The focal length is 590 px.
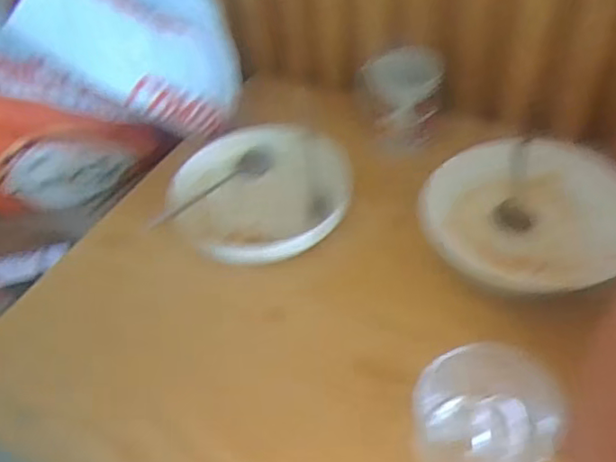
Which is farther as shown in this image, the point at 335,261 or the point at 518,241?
the point at 335,261

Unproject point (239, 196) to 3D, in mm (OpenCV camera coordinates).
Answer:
(-79, -39, 676)

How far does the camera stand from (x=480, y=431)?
0.426 meters

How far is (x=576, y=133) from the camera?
27.34 inches

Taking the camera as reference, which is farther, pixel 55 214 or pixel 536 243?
pixel 55 214

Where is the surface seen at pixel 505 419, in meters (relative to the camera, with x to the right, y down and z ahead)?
(0.141, 0.134, 0.422)

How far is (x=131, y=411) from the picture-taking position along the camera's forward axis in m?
0.533

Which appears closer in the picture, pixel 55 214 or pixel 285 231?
pixel 285 231

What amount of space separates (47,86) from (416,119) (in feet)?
1.623

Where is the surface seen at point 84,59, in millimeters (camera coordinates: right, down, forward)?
(-235, -180, 623)

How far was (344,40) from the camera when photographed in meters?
0.792

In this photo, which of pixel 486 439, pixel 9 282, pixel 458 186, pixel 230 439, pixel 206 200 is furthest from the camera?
pixel 9 282

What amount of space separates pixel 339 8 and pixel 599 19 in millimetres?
306

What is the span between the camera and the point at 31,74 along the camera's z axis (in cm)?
79.3

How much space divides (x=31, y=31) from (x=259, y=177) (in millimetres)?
276

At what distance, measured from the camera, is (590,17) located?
624 mm

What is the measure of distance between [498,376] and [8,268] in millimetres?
672

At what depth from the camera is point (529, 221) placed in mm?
558

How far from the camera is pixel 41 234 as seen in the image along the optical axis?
0.911 meters

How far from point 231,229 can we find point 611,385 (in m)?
0.382

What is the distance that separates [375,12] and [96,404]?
1.811 ft

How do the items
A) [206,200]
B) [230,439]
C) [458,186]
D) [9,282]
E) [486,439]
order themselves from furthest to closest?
[9,282], [206,200], [458,186], [230,439], [486,439]

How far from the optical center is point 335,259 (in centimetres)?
63.1
